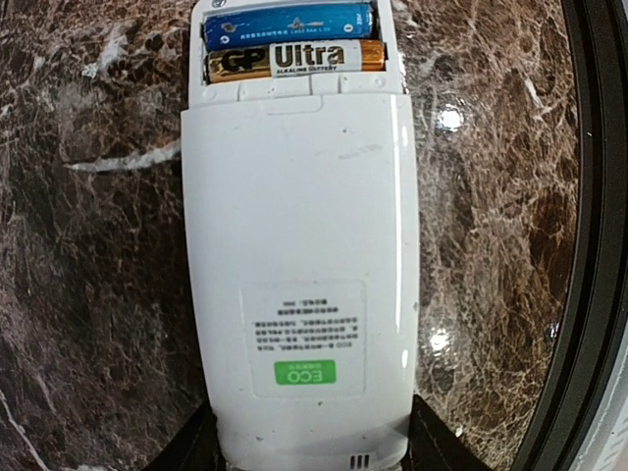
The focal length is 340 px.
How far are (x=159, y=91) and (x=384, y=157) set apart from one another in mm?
66

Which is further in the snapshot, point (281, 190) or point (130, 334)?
point (130, 334)

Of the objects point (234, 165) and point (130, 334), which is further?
point (130, 334)

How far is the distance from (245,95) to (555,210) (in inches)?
4.42

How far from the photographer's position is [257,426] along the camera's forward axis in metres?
0.079

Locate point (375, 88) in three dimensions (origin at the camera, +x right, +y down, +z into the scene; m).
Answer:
(0.016, -0.034, 0.071)

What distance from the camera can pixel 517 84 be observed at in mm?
93

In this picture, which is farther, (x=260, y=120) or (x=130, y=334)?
(x=130, y=334)

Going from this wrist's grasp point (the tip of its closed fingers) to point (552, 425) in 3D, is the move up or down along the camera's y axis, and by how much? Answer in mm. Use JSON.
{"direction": "down", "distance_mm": 39}

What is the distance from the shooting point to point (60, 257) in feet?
0.290

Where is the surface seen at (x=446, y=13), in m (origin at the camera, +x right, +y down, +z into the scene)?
(0.047, -0.074, 0.088)

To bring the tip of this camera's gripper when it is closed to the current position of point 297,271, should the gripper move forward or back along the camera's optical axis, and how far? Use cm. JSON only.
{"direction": "back", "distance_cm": 1.8}

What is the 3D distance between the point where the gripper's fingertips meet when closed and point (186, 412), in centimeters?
4.3

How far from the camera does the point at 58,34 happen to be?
0.078 meters

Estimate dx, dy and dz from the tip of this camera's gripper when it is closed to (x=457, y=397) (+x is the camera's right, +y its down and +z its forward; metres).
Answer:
(0.054, 0.006, 0.015)

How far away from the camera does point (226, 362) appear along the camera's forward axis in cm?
7.7

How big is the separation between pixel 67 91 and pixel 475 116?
13.1 centimetres

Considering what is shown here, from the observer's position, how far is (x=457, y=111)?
0.093m

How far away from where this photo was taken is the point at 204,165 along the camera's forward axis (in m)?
0.073

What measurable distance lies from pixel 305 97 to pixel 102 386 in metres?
0.112

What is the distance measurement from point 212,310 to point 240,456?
4.6 cm

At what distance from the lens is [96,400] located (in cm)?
9.6

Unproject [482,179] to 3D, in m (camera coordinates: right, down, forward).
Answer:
(0.056, -0.018, 0.096)

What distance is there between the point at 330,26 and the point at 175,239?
0.071 meters

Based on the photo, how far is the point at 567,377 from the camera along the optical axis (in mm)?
113
